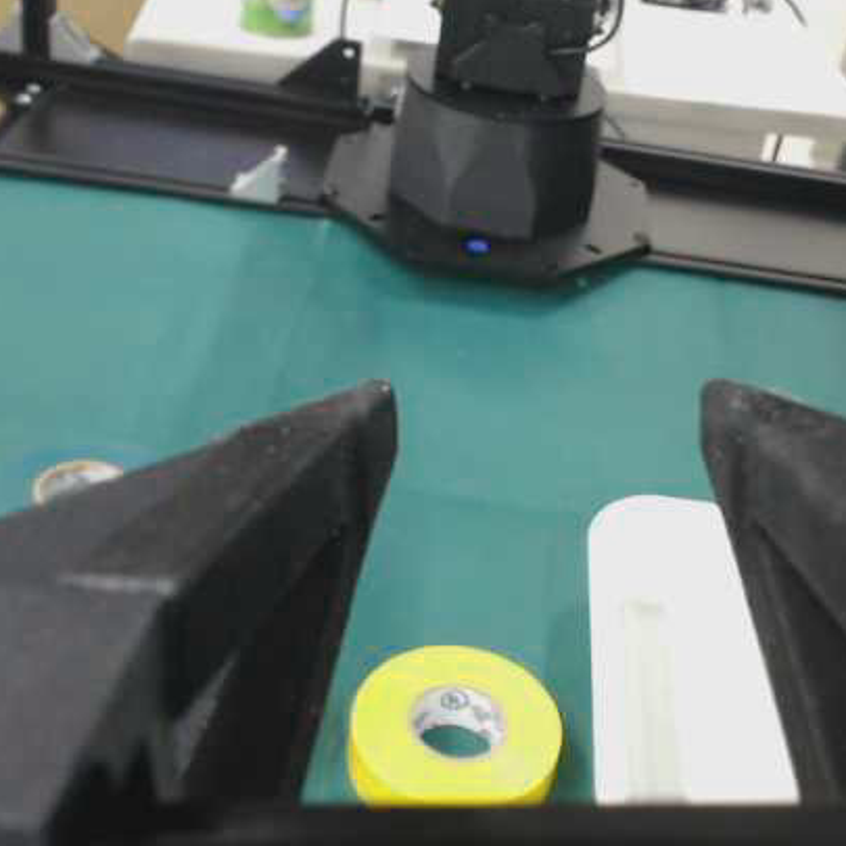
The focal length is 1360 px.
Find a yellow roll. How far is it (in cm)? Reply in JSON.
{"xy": [391, 732], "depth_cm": 46.4}
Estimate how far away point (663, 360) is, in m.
0.745
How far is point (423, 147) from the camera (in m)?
0.790
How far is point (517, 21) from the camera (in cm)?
74.7
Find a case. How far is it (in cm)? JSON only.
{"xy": [671, 679], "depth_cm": 53.2}
